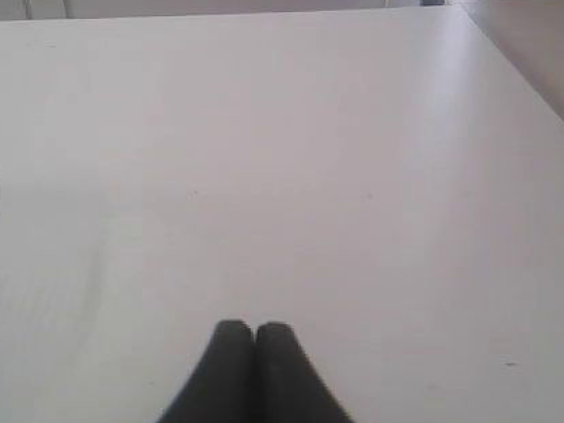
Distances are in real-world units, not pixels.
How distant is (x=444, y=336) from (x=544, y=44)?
1.369 feet

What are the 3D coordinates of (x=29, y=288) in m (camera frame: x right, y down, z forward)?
(-0.141, 0.043, 0.369)

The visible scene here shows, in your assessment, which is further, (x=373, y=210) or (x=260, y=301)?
(x=373, y=210)

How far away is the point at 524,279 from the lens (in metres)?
0.378

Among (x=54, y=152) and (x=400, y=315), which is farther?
(x=54, y=152)

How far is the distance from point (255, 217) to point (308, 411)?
33.6 centimetres

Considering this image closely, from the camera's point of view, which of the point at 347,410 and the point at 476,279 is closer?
the point at 347,410

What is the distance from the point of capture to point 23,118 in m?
0.522

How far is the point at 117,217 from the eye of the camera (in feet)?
1.381

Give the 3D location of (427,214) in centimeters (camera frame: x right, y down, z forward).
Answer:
(9.1, 0.2, 42.5)

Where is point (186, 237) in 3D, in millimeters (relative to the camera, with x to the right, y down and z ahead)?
(-58, 16, 406)

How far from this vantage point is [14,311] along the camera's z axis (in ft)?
1.162

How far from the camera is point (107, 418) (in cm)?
30.2

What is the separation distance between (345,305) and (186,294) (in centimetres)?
8.6

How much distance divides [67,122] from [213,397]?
0.466 m

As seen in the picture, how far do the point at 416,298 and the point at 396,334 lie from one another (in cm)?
2.9

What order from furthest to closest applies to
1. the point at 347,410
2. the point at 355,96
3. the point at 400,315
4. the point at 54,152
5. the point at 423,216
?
the point at 355,96 → the point at 54,152 → the point at 423,216 → the point at 400,315 → the point at 347,410

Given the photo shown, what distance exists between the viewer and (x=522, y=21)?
700 millimetres

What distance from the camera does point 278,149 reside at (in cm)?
48.6

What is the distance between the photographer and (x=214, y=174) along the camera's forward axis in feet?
1.510

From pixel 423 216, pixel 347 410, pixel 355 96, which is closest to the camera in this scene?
pixel 347 410

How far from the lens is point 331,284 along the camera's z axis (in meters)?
0.374

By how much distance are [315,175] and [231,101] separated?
5.05 inches
